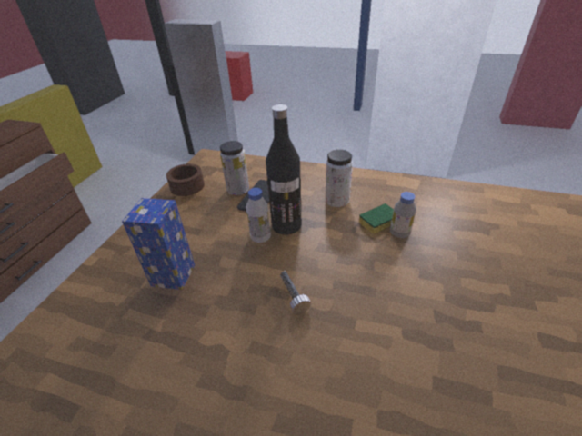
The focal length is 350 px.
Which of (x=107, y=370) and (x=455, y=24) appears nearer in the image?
(x=107, y=370)

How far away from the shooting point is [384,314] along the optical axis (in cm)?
66.0

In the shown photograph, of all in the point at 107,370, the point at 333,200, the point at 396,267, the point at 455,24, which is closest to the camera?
the point at 107,370

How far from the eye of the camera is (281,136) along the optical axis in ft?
2.32

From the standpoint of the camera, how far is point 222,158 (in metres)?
0.91

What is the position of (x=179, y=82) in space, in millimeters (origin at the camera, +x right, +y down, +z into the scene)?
(-668, -815, 2099)

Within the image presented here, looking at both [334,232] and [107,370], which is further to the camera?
[334,232]

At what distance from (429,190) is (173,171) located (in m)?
0.73

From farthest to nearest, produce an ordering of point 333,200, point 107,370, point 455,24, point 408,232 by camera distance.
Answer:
point 455,24, point 333,200, point 408,232, point 107,370

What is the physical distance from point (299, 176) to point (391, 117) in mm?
1536

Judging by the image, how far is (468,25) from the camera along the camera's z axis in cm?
170.9

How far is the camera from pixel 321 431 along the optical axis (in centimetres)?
51.0

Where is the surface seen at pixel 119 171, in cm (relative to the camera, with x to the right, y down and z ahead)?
(-120.6, -32.9, 246.1)

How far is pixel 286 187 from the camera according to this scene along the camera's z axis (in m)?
0.76

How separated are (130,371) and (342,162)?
60.6cm

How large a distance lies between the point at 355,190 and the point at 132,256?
59.6 centimetres

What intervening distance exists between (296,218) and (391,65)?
148.2 centimetres

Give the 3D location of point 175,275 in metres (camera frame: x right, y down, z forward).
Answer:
(-0.231, 0.115, 0.697)

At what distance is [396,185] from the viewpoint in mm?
990

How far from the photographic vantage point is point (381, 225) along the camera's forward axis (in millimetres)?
832

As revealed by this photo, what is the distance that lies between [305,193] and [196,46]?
4.633ft

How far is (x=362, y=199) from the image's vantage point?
0.95 metres
